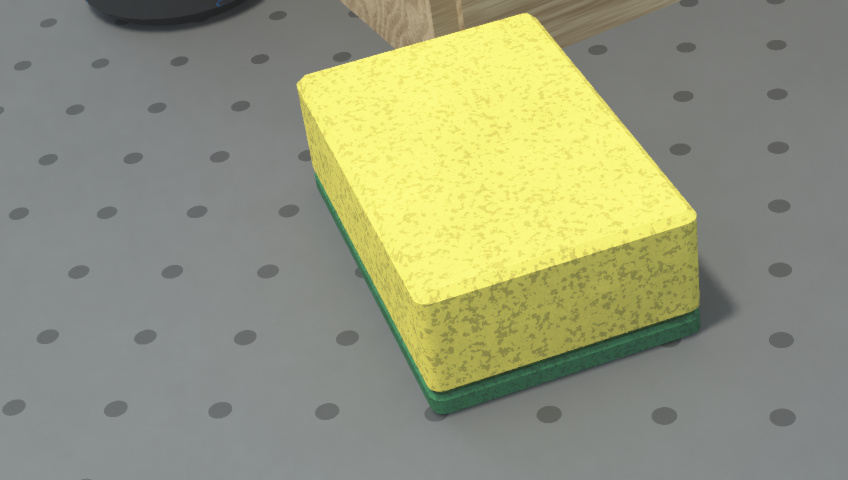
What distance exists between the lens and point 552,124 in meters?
0.423

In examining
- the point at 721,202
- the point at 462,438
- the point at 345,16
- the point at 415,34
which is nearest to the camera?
the point at 462,438

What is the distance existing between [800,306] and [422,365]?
0.092 m

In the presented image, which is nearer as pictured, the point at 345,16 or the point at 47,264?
the point at 47,264

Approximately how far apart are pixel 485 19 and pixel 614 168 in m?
0.107

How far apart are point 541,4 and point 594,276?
140mm

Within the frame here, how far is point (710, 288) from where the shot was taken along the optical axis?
0.422m

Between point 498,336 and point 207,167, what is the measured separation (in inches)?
5.30

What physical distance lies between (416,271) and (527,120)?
6.1 centimetres

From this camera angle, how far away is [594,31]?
20.47 inches

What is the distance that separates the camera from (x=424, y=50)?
45.7 cm

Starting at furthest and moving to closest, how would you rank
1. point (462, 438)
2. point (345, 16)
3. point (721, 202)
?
point (345, 16) → point (721, 202) → point (462, 438)

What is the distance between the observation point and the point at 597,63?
1.667 ft

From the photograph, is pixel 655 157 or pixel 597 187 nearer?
pixel 597 187

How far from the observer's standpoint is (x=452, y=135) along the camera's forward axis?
424 mm

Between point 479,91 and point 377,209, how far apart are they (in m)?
0.052

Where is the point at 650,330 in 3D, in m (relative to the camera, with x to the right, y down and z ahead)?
(0.052, 0.021, 0.404)

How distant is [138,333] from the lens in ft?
1.429

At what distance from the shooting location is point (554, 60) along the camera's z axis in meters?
0.445

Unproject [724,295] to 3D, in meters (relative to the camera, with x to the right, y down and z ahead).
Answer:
(0.072, 0.013, 0.419)

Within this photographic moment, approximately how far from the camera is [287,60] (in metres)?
0.531

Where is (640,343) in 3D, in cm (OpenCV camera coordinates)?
(5.0, 2.4, 40.4)
